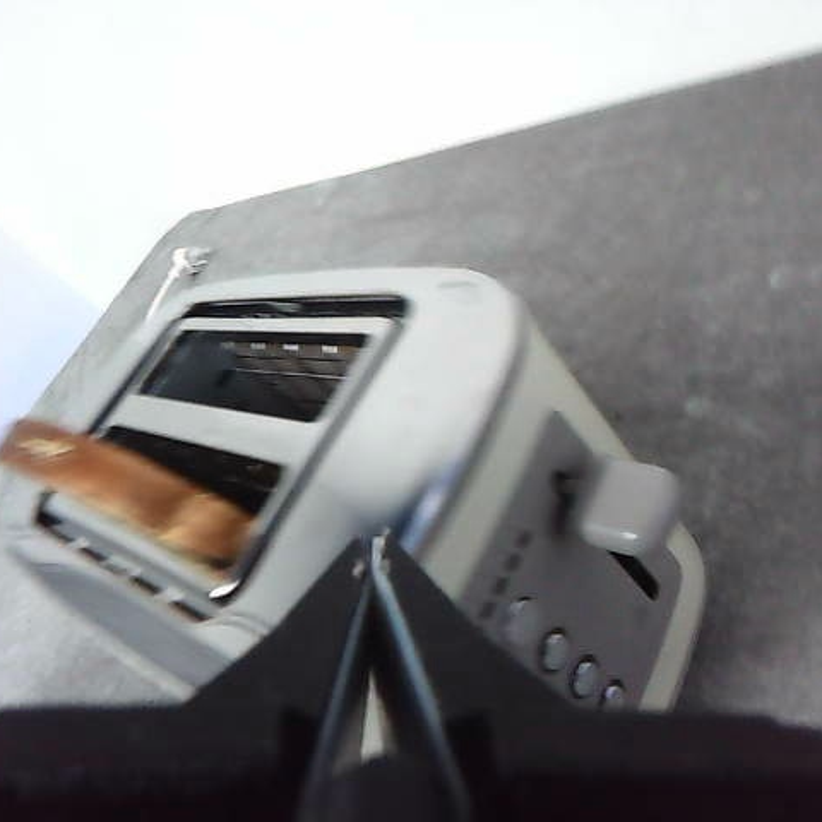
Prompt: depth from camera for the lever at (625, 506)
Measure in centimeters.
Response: about 21.1 cm

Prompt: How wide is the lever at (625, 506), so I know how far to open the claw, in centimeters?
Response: about 2.7 cm

